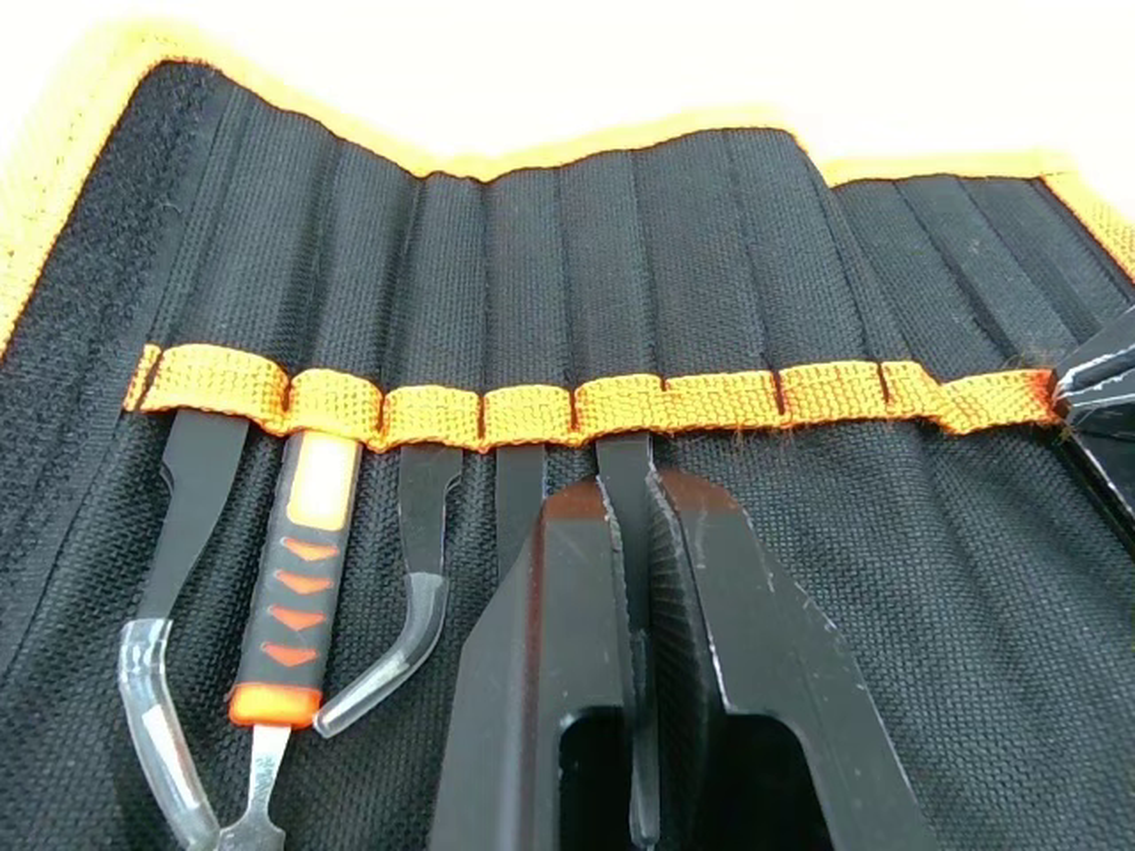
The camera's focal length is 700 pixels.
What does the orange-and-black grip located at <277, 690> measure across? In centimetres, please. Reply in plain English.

A grasp on the orange-and-black grip located at <277, 690> requires a jaw opening of about 1.0 centimetres.

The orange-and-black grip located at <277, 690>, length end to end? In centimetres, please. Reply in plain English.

The estimate for the length of the orange-and-black grip located at <277, 690> is 3.9 centimetres.

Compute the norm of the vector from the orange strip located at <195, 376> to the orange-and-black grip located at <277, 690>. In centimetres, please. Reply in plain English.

The 3D distance between the orange strip located at <195, 376> and the orange-and-black grip located at <277, 690> comes to 4.7 centimetres.

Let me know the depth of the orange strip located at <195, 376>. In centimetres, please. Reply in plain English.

In this image, the depth of the orange strip located at <195, 376> is roughly 10.0 centimetres.

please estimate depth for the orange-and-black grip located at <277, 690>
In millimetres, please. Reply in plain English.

The depth of the orange-and-black grip located at <277, 690> is 81 millimetres.

